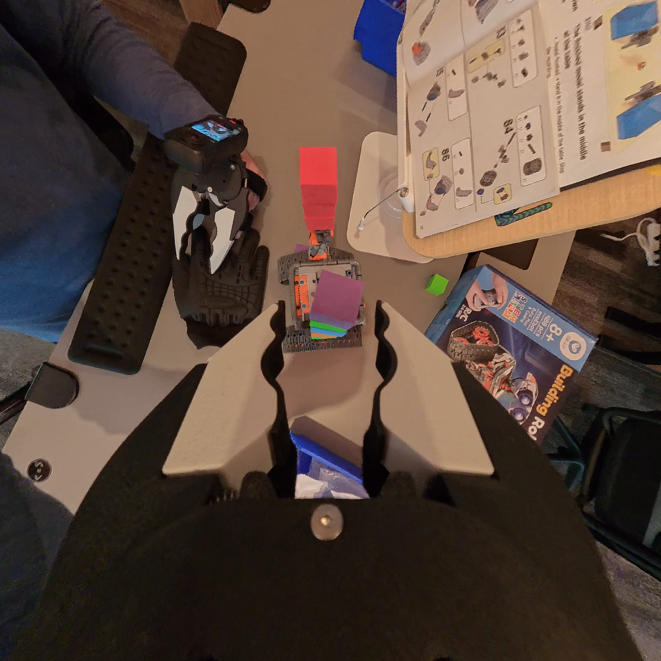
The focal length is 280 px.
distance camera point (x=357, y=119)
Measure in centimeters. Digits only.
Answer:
51.0
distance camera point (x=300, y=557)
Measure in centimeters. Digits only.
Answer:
4.5
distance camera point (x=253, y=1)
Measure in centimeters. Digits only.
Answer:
50.8
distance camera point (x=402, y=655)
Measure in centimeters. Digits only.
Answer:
3.6
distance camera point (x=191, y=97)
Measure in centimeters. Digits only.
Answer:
39.7
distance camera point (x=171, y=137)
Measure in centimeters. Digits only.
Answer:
26.9
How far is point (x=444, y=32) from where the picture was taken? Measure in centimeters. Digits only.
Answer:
29.4
